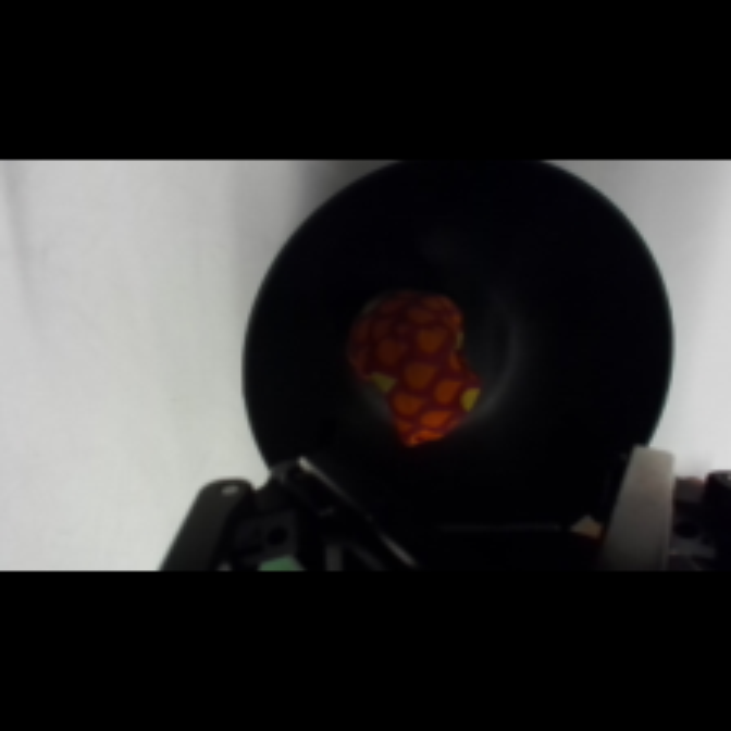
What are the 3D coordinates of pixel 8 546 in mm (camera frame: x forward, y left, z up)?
(233, 212, -104)

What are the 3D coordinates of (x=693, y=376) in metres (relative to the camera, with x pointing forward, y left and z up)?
(0.233, -0.192, -0.004)

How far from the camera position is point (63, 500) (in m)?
0.23

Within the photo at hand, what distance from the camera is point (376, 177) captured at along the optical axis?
143 millimetres

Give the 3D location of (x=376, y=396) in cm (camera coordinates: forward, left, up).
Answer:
(22.1, -0.6, -1.5)

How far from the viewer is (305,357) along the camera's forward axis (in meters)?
0.19

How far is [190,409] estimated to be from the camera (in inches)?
8.69

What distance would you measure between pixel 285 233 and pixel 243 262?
0.03 meters

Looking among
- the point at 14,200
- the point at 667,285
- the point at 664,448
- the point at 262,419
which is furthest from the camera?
the point at 664,448

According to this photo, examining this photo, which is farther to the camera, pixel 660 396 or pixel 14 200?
pixel 14 200

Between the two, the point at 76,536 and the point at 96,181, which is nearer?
the point at 96,181

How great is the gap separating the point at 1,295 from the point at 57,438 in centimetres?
8.0

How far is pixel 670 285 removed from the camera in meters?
0.22

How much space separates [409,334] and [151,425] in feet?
0.51

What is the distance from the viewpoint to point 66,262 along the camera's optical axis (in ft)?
0.66

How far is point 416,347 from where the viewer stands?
172 millimetres

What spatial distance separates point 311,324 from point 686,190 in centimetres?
21.1

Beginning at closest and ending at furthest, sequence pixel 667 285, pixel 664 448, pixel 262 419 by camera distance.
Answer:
pixel 262 419, pixel 667 285, pixel 664 448

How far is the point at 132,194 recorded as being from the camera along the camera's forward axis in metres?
0.20

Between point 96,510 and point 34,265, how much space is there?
13.9cm

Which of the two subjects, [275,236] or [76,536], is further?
[76,536]

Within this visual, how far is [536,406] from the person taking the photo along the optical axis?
219 mm

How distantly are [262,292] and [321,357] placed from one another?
6.4cm
